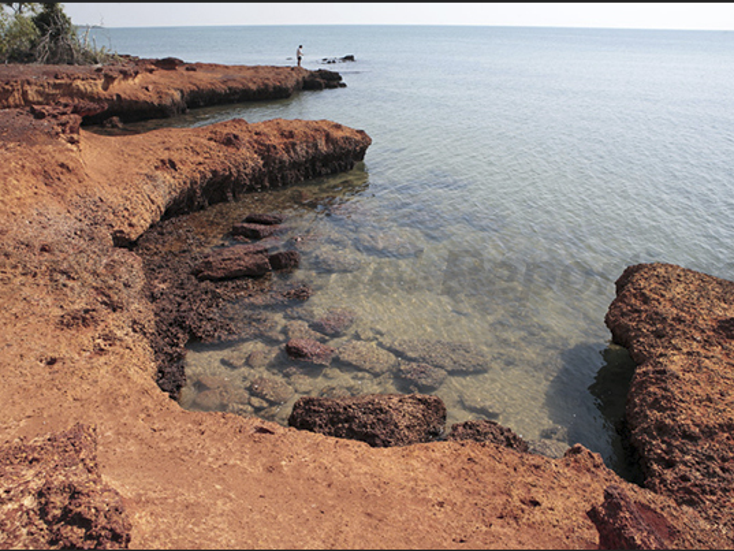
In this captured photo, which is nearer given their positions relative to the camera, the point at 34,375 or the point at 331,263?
the point at 34,375

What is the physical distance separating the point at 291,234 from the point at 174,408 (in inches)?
369

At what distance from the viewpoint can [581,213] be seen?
18.8 meters

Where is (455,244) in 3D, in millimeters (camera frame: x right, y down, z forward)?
(2938, -1040, 16070)

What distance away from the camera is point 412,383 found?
398 inches

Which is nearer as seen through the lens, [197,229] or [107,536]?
[107,536]

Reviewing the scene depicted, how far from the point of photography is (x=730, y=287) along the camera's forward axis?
404 inches

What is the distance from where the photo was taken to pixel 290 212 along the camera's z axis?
18164 mm

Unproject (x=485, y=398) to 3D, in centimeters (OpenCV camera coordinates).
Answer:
(240, 249, 982)

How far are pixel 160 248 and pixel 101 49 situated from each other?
2855 cm

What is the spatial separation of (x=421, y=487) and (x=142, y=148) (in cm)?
1553

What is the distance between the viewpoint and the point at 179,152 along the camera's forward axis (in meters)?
17.4

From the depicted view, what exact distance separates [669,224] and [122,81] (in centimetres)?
2997

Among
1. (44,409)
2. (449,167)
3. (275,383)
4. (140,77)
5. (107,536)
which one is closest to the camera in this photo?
(107,536)

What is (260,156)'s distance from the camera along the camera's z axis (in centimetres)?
1986

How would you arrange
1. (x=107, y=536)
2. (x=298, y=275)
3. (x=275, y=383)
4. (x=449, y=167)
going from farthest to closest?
1. (x=449, y=167)
2. (x=298, y=275)
3. (x=275, y=383)
4. (x=107, y=536)

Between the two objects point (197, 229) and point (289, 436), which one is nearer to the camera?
point (289, 436)

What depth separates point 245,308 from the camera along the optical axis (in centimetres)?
1220

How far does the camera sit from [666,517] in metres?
6.11

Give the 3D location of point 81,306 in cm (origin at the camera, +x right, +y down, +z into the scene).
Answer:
(-523, 58, 892)

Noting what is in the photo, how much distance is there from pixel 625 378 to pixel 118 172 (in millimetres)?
14655

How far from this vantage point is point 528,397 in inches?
392

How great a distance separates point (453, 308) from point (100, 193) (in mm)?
9832
